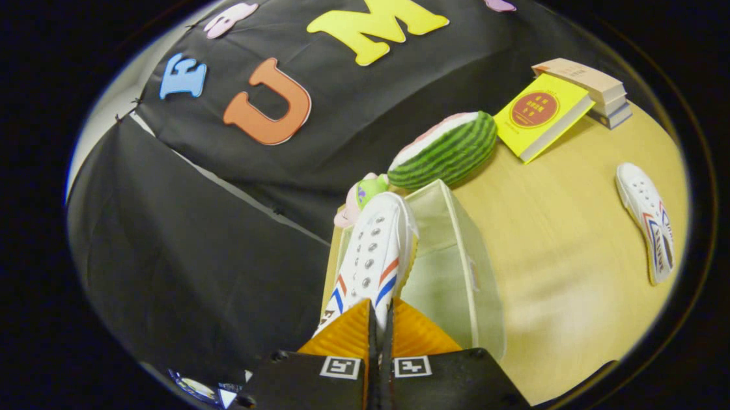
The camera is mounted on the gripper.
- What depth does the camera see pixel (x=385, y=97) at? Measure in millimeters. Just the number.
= 561
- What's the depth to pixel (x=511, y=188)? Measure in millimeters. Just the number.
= 347
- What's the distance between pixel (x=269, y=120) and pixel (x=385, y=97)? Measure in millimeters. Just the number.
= 399
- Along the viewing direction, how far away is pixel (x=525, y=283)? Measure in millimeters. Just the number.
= 224
